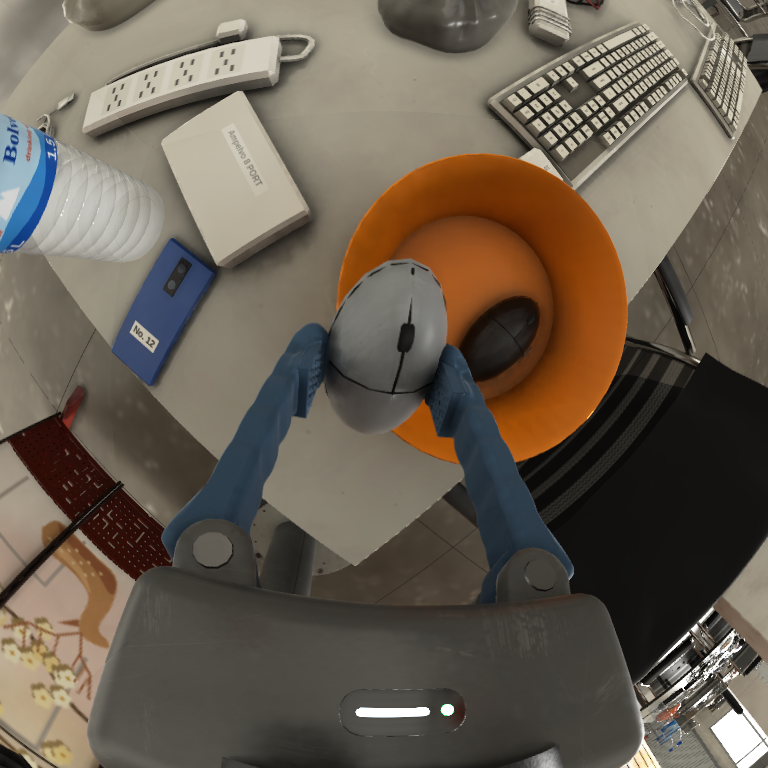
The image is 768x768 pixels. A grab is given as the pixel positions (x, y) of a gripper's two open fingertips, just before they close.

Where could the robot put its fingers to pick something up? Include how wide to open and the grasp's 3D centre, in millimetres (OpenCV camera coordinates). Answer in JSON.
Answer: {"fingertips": [[131, 301], [185, 339]], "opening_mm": 86, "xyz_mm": [-244, -69, 315]}

